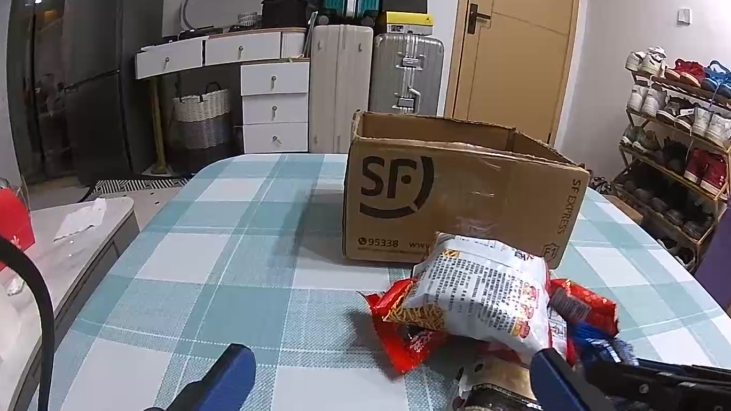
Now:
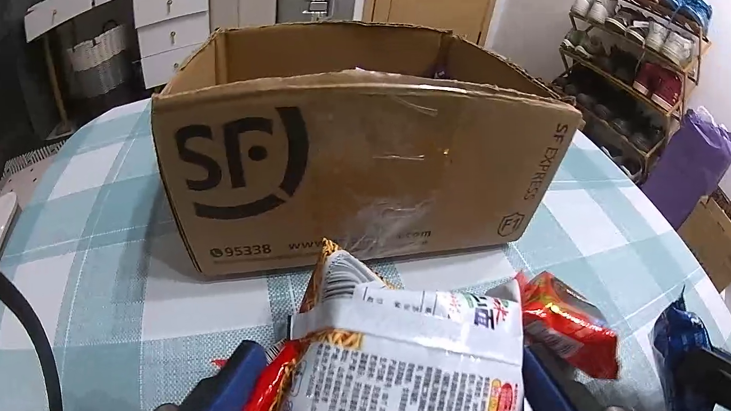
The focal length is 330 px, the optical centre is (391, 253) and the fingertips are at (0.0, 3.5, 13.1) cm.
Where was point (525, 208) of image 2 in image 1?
[559, 241]
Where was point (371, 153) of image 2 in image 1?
[465, 189]
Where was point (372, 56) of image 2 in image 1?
[466, 138]
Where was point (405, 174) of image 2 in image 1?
[483, 205]
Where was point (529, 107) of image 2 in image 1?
[552, 168]
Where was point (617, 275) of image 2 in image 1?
[636, 301]
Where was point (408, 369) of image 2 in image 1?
[481, 268]
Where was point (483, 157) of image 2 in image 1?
[527, 198]
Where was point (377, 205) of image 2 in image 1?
[466, 223]
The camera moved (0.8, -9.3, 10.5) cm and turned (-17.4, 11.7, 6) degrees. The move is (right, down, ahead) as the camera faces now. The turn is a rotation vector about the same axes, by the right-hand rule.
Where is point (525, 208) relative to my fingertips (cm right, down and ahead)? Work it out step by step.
Match in image 1: (559, 241)
Lens distortion: significant, but it mostly cancels in the depth
Corrected for the turn = (559, 241) rotated by (17.4, -11.7, -6) degrees = (481, 127)
Disparity in y = 127 − 208 = -81 px
Pixels from centre = 127 − 253 = -126 px
Depth = (focal length × move down − pixels from centre × move ahead) / disparity = (330 × (-9.3) − (-126) × 10.5) / (-81) = (-3069 − (-1323)) / (-81) = -1746 / (-81) = 21.6 cm
Right of the camera ≈ 9.4 cm
Down from the camera ≈ -3.1 cm
Offset = (right, down, depth) − fingertips = (9.4, -3.1, 21.6) − (0.0, 3.5, 13.1) = (9.4, -6.6, 8.5) cm
Between the fingers? no
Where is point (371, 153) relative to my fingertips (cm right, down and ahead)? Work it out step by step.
Match in image 1: (465, 189)
Lens distortion: small
Corrected for the turn = (465, 189) rotated by (17.4, -11.7, -6) degrees = (387, 73)
Disparity in y = 73 − 153 = -80 px
Pixels from centre = 73 − 253 = -180 px
Depth = (focal length × move down − pixels from centre × move ahead) / disparity = (330 × (-9.3) − (-180) × 10.5) / (-80) = (-3069 − (-1890)) / (-80) = -1179 / (-80) = 14.7 cm
Right of the camera = (x − centre x) × depth / focal length = (371 − 391) × 14.7 / 330 = -0.9 cm
Down from the camera = (y − centre y) × depth / focal length = (153 − 253) × 14.7 / 330 = -4.5 cm
Offset = (right, down, depth) − fingertips = (-0.9, -4.5, 14.7) − (0.0, 3.5, 13.1) = (-0.9, -8.0, 1.6) cm
Between the fingers? no
